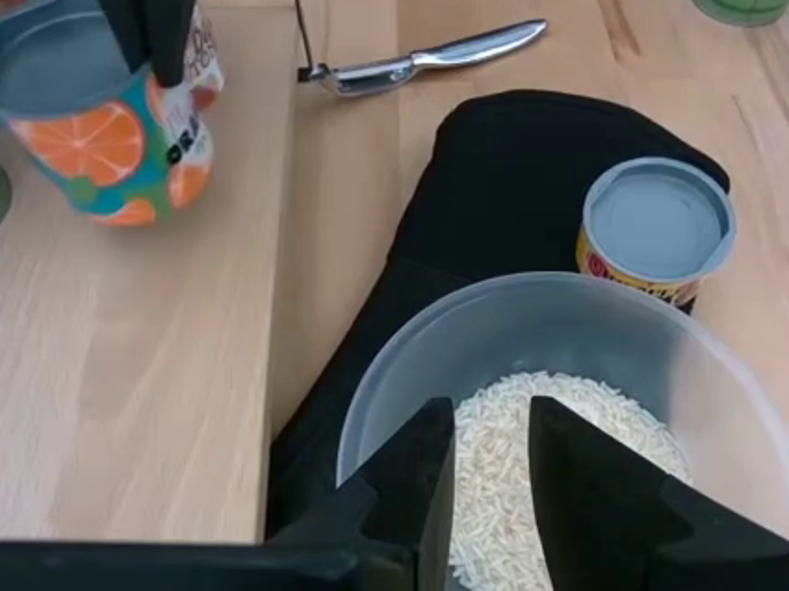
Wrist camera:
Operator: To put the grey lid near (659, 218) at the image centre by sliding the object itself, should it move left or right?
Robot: left
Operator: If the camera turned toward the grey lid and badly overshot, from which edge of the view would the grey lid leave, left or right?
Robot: left
